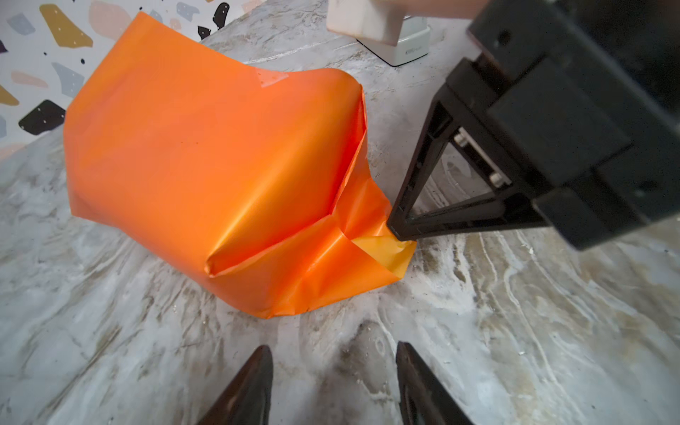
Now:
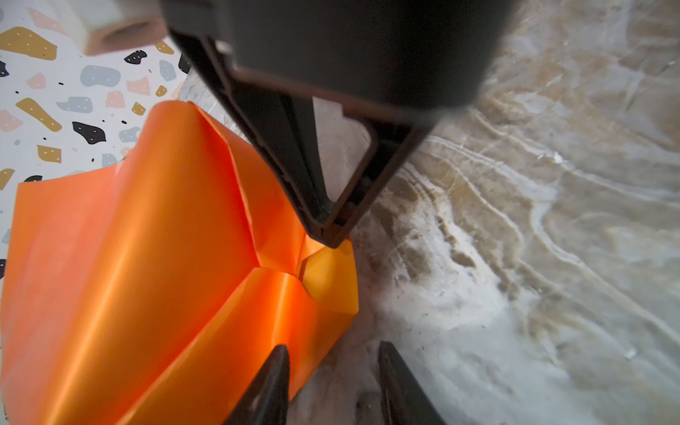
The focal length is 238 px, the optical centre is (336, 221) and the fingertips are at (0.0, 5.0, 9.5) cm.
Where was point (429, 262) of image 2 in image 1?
[439, 267]
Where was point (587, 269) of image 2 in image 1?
[520, 309]
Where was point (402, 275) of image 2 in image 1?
[419, 266]
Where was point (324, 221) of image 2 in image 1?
[412, 224]
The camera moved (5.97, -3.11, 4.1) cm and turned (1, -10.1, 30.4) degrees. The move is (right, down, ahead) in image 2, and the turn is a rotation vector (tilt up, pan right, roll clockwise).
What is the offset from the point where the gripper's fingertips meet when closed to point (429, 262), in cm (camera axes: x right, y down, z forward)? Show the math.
Match in image 1: (439, 267)
Lens distortion: small
Corrected for the turn = (439, 267) rotated by (-1, 10.1, -30.4) degrees = (504, 200)
Parallax in x = 504 - 429 = 75 px
Pixels from centre = 504 - 336 = 168 px
Depth = (focal length * move right - pixels from centre * move ahead) / parallax = (238 * 5.97 - 168 * 4.1) / 75 = (1420.86 - 688.8) / 75 = 732.06 / 75 = 9.8 cm
Right of the camera = (x - centre x) * depth / focal length = (429 - 336) * 9.8 / 238 = 3.8 cm
Down from the camera = (y - centre y) * depth / focal length = (262 - 221) * 9.8 / 238 = 1.7 cm
From the fingertips = (right, down, depth) - fingertips = (3.8, 1.7, 9.8) - (0.0, 5.0, 9.5) = (3.8, -3.3, 0.3) cm
Is that point where the fingertips would close? no
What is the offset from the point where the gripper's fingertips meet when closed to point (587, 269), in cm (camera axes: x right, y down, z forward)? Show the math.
Match in image 1: (520, 309)
Lens distortion: small
Corrected for the turn = (520, 309) rotated by (-1, 10.1, -30.4) degrees = (624, 192)
Parallax in y = 192 - 269 = -77 px
Pixels from centre = 192 - 221 = -29 px
Depth = (focal length * move down - pixels from centre * move ahead) / parallax = (238 * (-3.11) - (-29) * 4.1) / (-77) = (-740.18 - (-118.9)) / (-77) = -621.28 / (-77) = 8.1 cm
Right of the camera = (x - centre x) * depth / focal length = (587 - 336) * 8.1 / 238 = 8.5 cm
Down from the camera = (y - centre y) * depth / focal length = (269 - 221) * 8.1 / 238 = 1.6 cm
From the fingertips = (right, down, depth) - fingertips = (8.5, 1.6, 8.1) - (0.0, 5.0, 9.5) = (8.5, -3.4, -1.4) cm
Is that point where the fingertips would close? no
